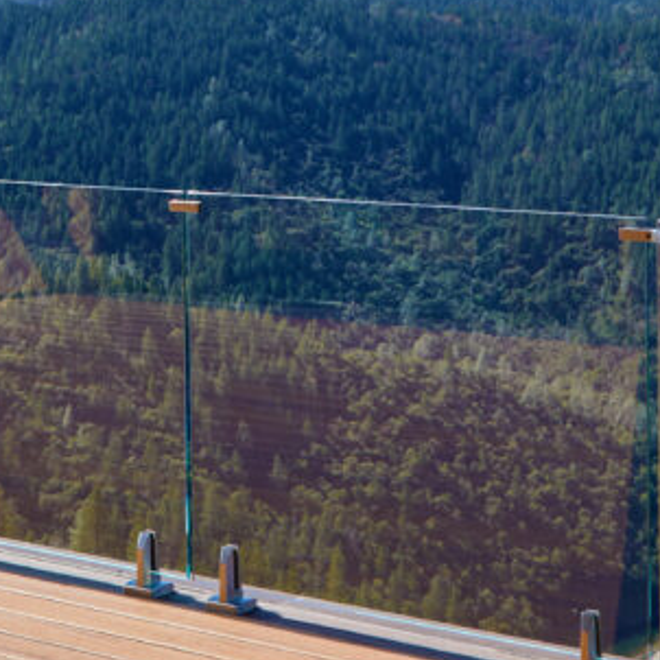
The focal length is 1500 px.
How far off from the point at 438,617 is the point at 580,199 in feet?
176

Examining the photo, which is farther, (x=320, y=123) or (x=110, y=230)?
(x=320, y=123)

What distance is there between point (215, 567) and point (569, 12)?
2959 inches

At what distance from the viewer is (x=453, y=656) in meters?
3.35

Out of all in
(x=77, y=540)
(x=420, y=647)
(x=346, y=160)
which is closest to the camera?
(x=420, y=647)

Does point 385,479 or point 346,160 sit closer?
point 385,479

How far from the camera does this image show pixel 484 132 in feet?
203

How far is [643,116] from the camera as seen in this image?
59.6 meters

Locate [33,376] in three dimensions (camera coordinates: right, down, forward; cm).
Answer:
(-82, 13, 408)

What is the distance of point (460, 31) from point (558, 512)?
66972 mm

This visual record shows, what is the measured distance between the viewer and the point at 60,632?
339 cm

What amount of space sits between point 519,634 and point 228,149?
57.4 m

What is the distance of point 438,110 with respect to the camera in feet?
210

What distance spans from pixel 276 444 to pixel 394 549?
1.30ft

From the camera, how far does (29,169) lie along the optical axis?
5464 centimetres

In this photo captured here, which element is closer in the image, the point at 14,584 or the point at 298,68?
the point at 14,584

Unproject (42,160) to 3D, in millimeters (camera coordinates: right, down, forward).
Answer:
(-10719, -6323, 54953)

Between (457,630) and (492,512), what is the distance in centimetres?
28

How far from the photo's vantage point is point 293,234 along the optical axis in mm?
3738

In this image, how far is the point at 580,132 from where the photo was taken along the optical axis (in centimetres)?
5933

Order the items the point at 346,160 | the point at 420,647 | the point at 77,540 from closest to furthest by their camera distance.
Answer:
1. the point at 420,647
2. the point at 77,540
3. the point at 346,160

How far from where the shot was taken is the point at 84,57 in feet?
207

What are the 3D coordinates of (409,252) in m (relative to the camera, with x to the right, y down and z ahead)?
(0.19, -0.19, 3.63)
